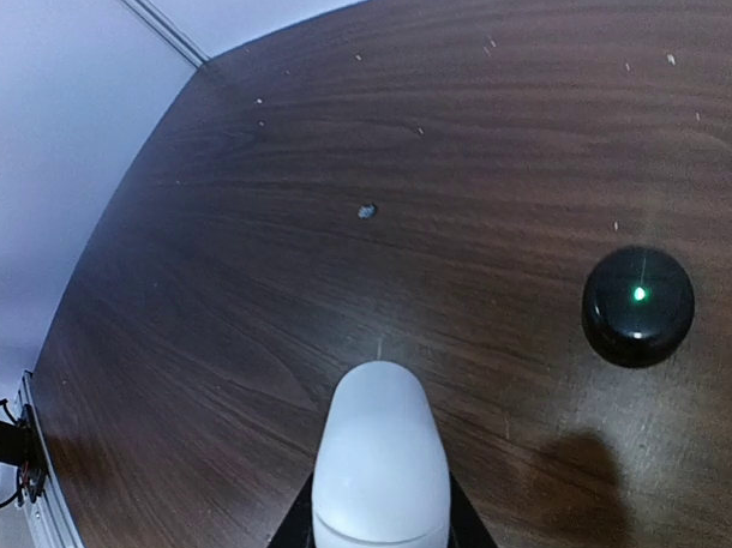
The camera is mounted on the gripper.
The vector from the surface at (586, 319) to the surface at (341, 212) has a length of 17.3 centimeters.
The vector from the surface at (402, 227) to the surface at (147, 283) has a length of 30.0 centimeters.
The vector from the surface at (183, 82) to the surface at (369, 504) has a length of 89.2 centimeters.
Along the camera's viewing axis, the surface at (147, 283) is 39.2 centimeters out.
